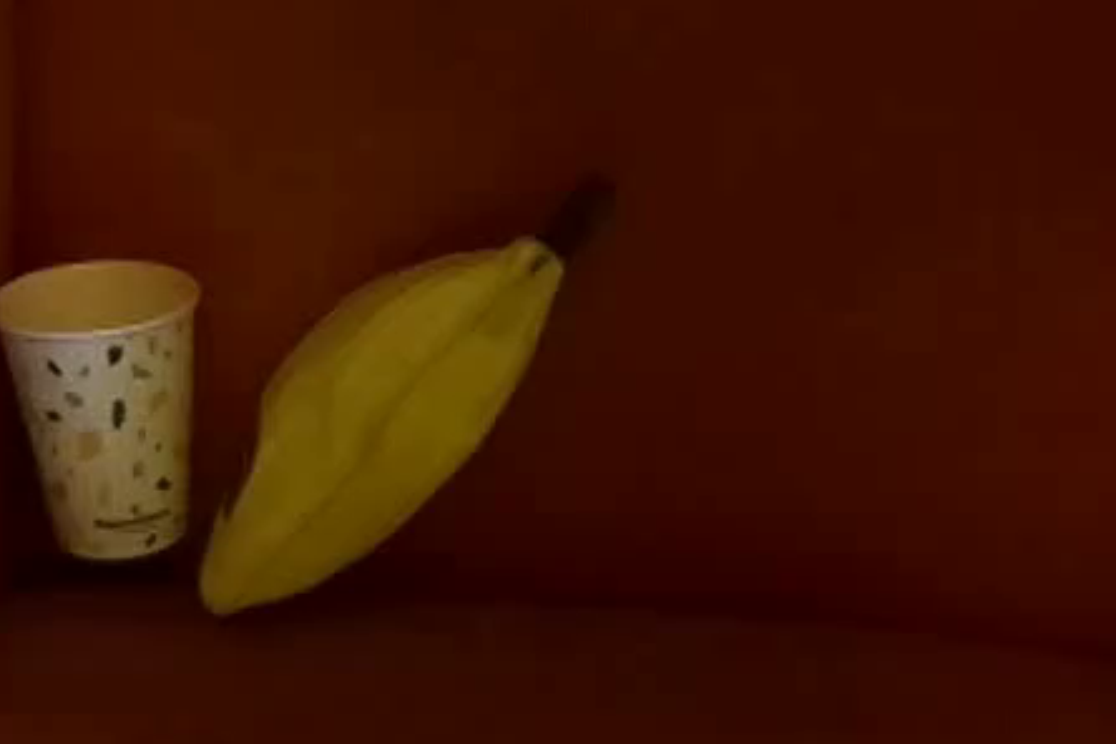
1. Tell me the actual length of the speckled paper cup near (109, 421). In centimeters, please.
13
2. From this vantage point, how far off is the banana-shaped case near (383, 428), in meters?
0.77
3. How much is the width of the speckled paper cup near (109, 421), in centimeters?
7
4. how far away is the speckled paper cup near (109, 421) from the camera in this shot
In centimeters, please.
77
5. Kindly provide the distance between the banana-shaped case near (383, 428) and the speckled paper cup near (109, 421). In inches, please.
5
